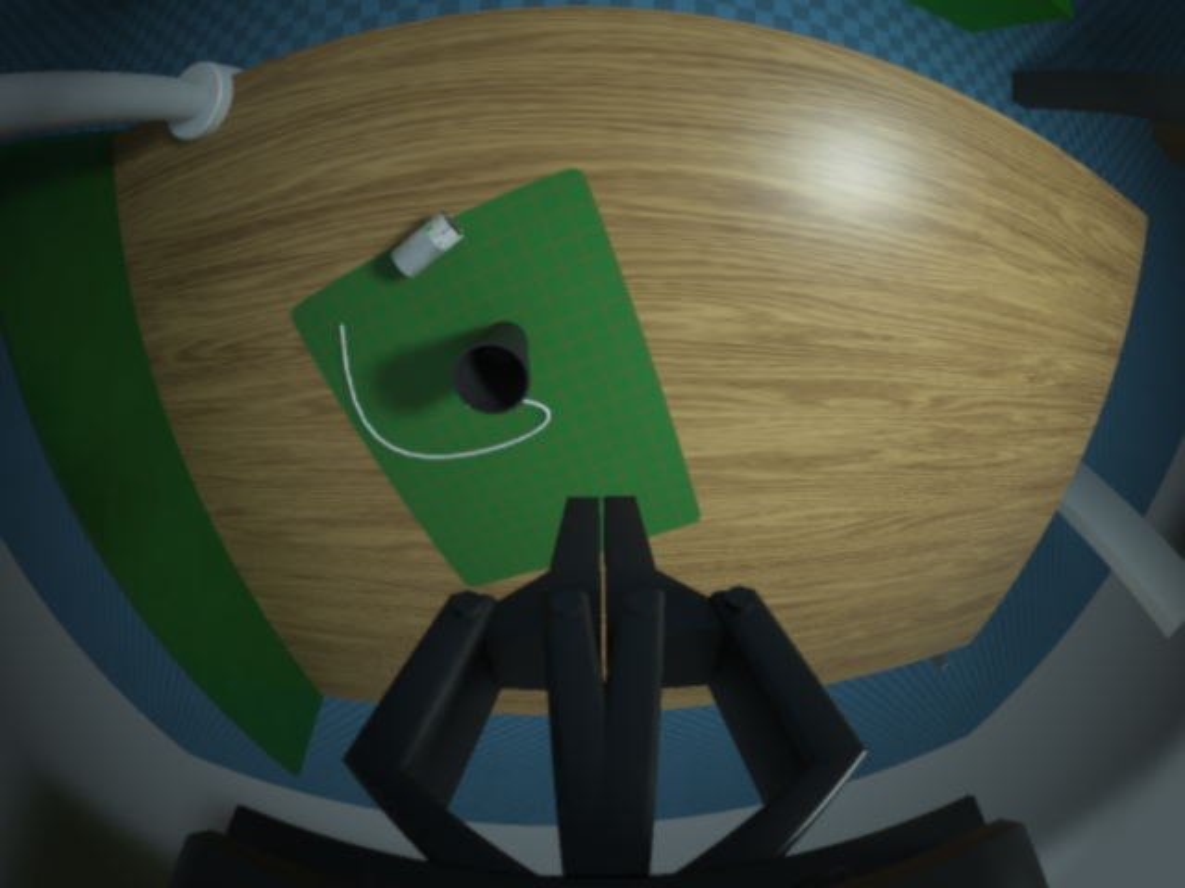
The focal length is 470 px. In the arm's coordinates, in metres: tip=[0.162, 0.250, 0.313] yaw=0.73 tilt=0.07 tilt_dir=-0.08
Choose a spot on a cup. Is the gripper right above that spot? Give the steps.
Cup: pixel (495, 370)
Where the gripper would land: (577, 261)
Error right in the picture ≈ -0.084 m
Error up in the picture ≈ -0.098 m
Picture right, in the arm's axes = (cos(yaw), sin(yaw)) = (cos(0.73), sin(0.73)) = (0.745, 0.667)
Picture up, in the arm's axes = (-sin(yaw), cos(yaw)) = (-0.667, 0.745)
Move = error right × picture right + error up × picture up = -0.084 × (0.745, 0.667) + (-0.098) × (-0.667, 0.745) = (0.003, -0.129) m
New position = tip + move = (0.162, 0.250) + (0.003, -0.129) = (0.165, 0.121) m
Length of the move = √(0.003² + (-0.129)²) = 0.129 m
Lined up (within 0.02 m)? 0.129 ≥ 0.02, so no
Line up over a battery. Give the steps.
Battery: pixel (426, 245)
Where the gripper would land: (577, 261)
Error right in the picture ≈ -0.133 m
Error up in the picture ≈ 0.031 m
Picture right, in the arm's axes = (cos(yaw), sin(yaw)) = (cos(0.73), sin(0.73)) = (0.745, 0.667)
Picture up, in the arm's axes = (-sin(yaw), cos(yaw)) = (-0.667, 0.745)
Move = error right × picture right + error up × picture up = -0.133 × (0.745, 0.667) + 0.031 × (-0.667, 0.745) = (-0.120, -0.066) m
New position = tip + move = (0.162, 0.250) + (-0.120, -0.066) = (0.042, 0.184) m
Length of the move = √((-0.120)² + (-0.066)²) = 0.137 m
Lined up before moving (within 0.02 m)? 0.137 ≥ 0.02, so no
